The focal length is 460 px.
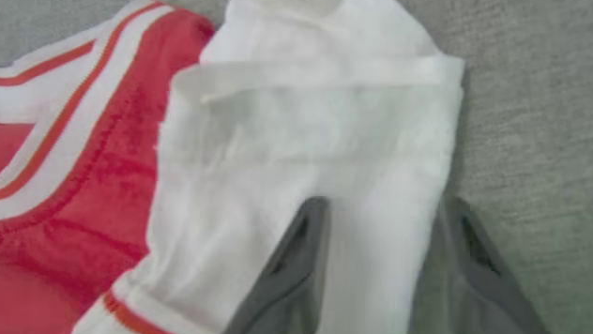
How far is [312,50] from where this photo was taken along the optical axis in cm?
12.7

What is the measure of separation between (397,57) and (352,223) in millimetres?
46

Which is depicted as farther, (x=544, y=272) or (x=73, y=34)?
(x=73, y=34)

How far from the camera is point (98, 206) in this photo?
0.519 feet

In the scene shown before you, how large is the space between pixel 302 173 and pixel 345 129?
1.6cm

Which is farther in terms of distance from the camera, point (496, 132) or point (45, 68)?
point (45, 68)

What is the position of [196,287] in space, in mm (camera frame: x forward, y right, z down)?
(113, -23, 28)

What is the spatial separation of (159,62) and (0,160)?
78mm

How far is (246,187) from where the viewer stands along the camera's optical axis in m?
0.12

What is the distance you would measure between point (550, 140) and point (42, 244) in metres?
0.16

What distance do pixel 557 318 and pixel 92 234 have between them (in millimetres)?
139

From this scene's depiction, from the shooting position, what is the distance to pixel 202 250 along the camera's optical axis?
11.7cm

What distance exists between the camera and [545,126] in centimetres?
10.4

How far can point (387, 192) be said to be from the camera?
115 millimetres

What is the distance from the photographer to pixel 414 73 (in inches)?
4.68

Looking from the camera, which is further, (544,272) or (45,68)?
(45,68)

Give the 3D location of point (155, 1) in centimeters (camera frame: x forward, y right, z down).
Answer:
(16.6, -4.6, -5.6)

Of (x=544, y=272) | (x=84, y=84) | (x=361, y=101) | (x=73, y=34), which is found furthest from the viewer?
(x=73, y=34)

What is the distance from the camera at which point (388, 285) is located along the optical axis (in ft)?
0.36

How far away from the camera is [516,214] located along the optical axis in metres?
0.10

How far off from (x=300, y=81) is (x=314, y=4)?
0.02 meters

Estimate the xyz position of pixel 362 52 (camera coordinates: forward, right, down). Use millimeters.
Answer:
(126, 18, -32)

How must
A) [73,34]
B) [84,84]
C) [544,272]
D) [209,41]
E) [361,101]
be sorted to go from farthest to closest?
[73,34] → [84,84] → [209,41] → [361,101] → [544,272]
